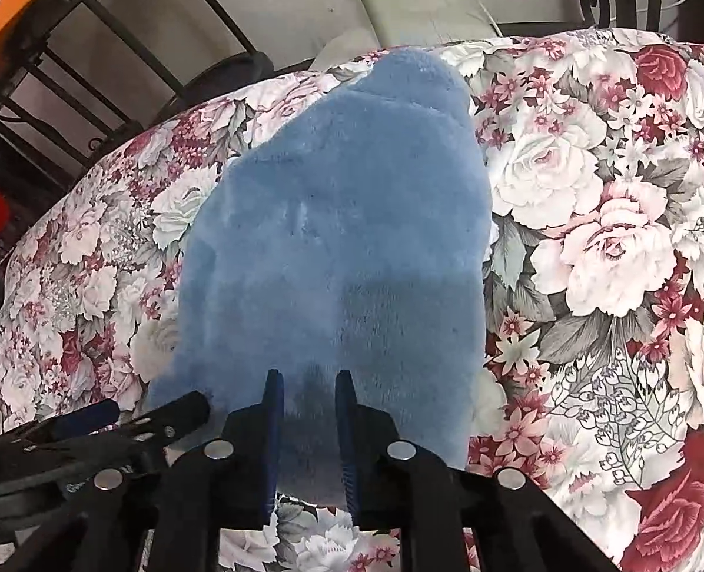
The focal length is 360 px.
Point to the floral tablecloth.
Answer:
(630, 242)

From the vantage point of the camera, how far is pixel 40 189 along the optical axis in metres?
0.922

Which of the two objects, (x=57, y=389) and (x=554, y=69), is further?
(x=57, y=389)

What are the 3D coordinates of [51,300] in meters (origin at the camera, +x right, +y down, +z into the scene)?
(-0.488, 0.023, 0.455)

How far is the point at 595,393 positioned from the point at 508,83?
0.242 metres

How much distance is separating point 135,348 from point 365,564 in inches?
12.45

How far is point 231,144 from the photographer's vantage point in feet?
1.291

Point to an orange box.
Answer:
[6,0]

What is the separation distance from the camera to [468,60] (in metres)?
0.282

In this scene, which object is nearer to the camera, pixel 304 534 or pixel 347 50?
pixel 304 534

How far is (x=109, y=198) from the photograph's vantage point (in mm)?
463

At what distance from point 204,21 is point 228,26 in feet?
0.237

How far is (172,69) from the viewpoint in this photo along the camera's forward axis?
81.7 centimetres

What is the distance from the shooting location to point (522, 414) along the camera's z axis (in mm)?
197

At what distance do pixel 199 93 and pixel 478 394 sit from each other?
0.928 m

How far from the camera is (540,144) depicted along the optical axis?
9.52 inches

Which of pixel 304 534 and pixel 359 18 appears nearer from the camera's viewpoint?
pixel 304 534

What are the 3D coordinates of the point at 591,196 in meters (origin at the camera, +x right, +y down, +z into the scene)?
(0.174, -0.063, 0.219)

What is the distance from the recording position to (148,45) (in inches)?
28.65
